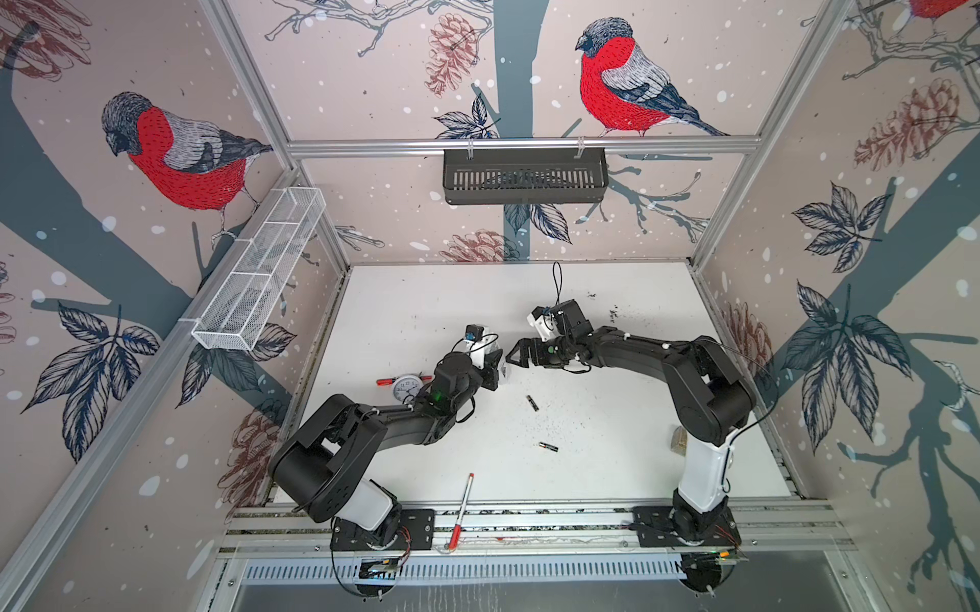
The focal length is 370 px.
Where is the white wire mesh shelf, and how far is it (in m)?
(273, 253), 0.844 m
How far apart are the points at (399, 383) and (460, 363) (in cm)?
30.2
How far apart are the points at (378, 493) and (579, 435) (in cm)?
46.9
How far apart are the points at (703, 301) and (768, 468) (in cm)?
48.5
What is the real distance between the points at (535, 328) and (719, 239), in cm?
71.0
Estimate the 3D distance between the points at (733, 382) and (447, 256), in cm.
95.2
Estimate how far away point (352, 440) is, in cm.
46.4
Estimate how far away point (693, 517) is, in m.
0.648
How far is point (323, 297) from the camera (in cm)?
120.4
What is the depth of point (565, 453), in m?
0.848
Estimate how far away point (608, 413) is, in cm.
90.7
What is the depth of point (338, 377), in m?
0.986
